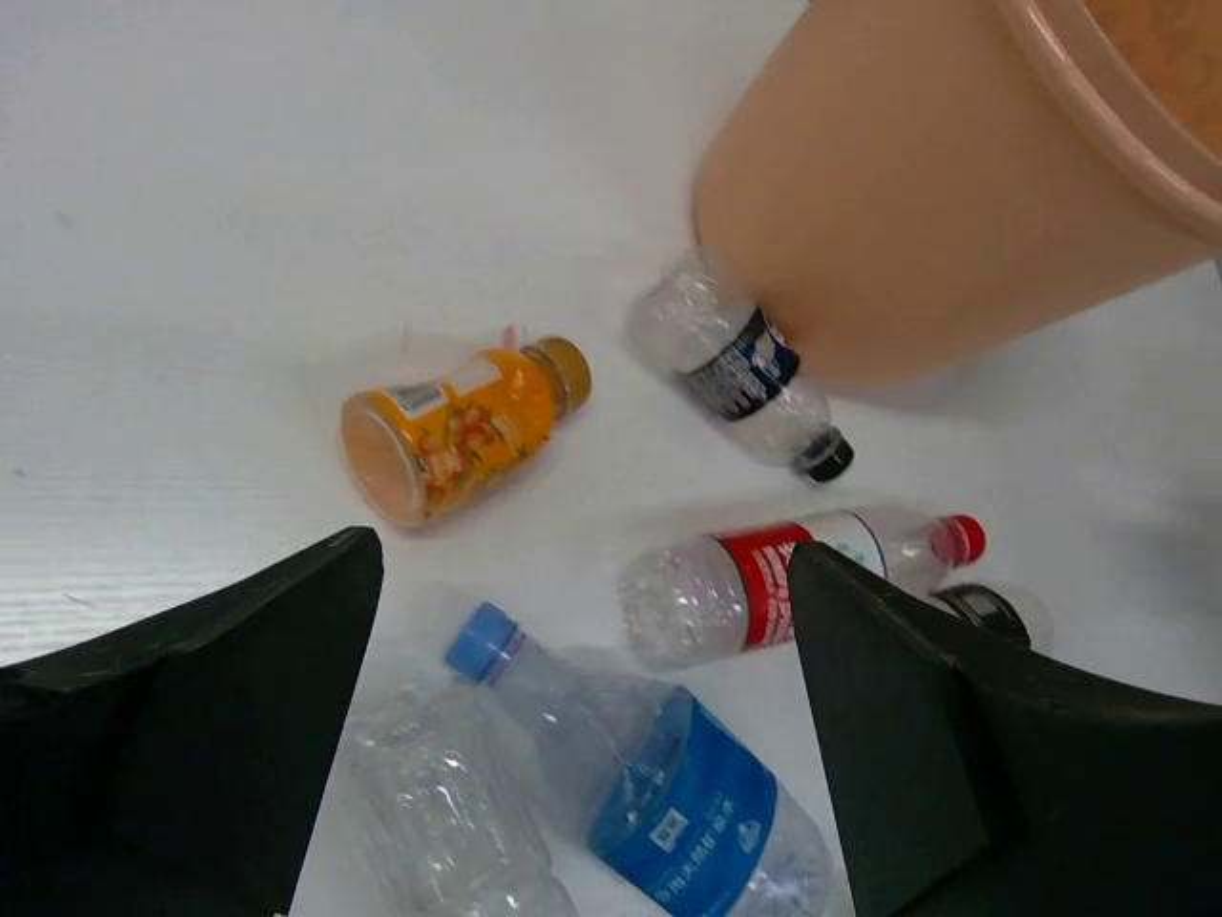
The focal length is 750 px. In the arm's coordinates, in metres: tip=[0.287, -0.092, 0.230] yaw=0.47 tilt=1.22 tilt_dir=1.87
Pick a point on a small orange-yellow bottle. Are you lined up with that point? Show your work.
Small orange-yellow bottle: at (426, 447)
Going straight down, the gripper lands at: (395, 631)
Offset right in the image ≈ -0.005 m (measured parallel to the ground, though from here the point appears right of the landing spot)
Offset up in the image ≈ 0.065 m
Image right, in the arm's axes = (cos(yaw), sin(yaw)) = (cos(0.47), sin(0.47)) = (0.892, 0.453)
Image up, in the arm's axes = (-sin(yaw), cos(yaw)) = (-0.453, 0.892)
Move = offset right × image right + offset up × image up = -0.005 × (0.892, 0.453) + 0.065 × (-0.453, 0.892) = (-0.034, 0.056) m
Goal = tip + move = (0.287, -0.092) + (-0.034, 0.056) = (0.253, -0.036) m
Distance to move = √((-0.034)² + 0.056²) = 0.066 m
Lined up (within 0.02 m)? 0.066 ≥ 0.02, so no
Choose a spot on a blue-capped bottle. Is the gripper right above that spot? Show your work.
Blue-capped bottle: at (655, 788)
Going straight down, the gripper lands at: (395, 631)
Offset right in the image ≈ 0.104 m
Offset up in the image ≈ -0.065 m
Image right, in the arm's axes = (cos(yaw), sin(yaw)) = (cos(0.47), sin(0.47)) = (0.892, 0.453)
Image up, in the arm's axes = (-sin(yaw), cos(yaw)) = (-0.453, 0.892)
Move = offset right × image right + offset up × image up = 0.104 × (0.892, 0.453) + (-0.065) × (-0.453, 0.892) = (0.122, -0.011) m
Goal = tip + move = (0.287, -0.092) + (0.122, -0.011) = (0.409, -0.103) m
Distance to move = √(0.122² + (-0.011)²) = 0.122 m
Lined up (within 0.02 m)? 0.122 ≥ 0.02, so no
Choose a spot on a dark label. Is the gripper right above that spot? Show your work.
Dark label: at (749, 373)
Going straight down, the gripper lands at: (395, 631)
Offset right in the image ≈ 0.163 m
Offset up in the image ≈ 0.137 m
Image right, in the arm's axes = (cos(yaw), sin(yaw)) = (cos(0.47), sin(0.47)) = (0.892, 0.453)
Image up, in the arm's axes = (-sin(yaw), cos(yaw)) = (-0.453, 0.892)
Move = offset right × image right + offset up × image up = 0.163 × (0.892, 0.453) + 0.137 × (-0.453, 0.892) = (0.083, 0.196) m
Goal = tip + move = (0.287, -0.092) + (0.083, 0.196) = (0.370, 0.104) m
Distance to move = √(0.083² + 0.196²) = 0.213 m
Lined up (within 0.02 m)? 0.213 ≥ 0.02, so no
